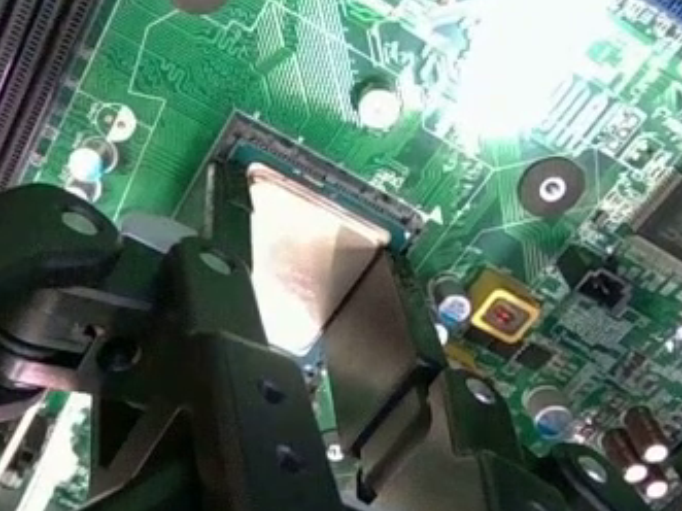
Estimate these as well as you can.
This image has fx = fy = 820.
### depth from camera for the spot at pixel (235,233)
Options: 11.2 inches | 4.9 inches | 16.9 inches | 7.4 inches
4.9 inches

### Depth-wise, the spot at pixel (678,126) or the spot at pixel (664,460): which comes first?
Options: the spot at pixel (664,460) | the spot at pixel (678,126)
the spot at pixel (678,126)

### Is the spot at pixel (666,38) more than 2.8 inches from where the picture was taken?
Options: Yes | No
Yes

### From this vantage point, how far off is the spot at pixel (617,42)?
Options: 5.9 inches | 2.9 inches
5.9 inches

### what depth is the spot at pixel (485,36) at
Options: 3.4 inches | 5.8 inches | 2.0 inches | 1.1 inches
5.8 inches

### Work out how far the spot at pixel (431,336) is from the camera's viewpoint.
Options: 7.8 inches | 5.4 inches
5.4 inches

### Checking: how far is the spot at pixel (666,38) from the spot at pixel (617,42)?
0.3 inches

